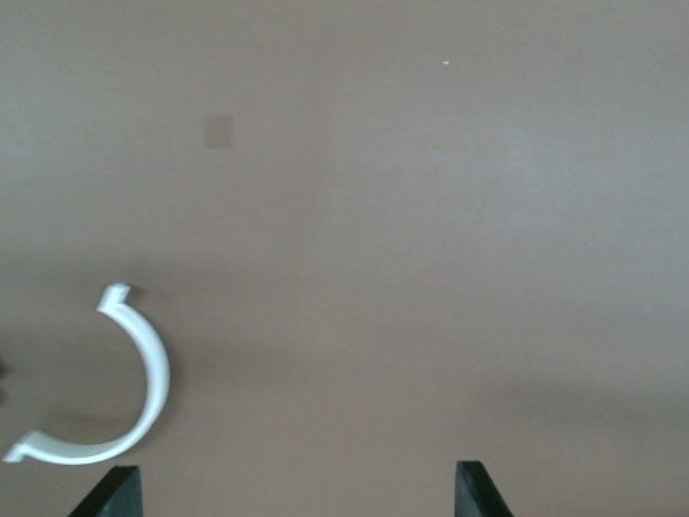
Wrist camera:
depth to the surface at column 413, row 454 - 20.7 inches.
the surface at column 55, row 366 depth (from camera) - 19.4 inches.
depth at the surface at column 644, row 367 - 20.9 inches.
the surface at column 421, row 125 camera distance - 19.4 inches.
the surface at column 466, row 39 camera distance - 19.2 inches.
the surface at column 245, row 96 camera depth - 18.9 inches.
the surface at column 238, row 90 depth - 18.9 inches.
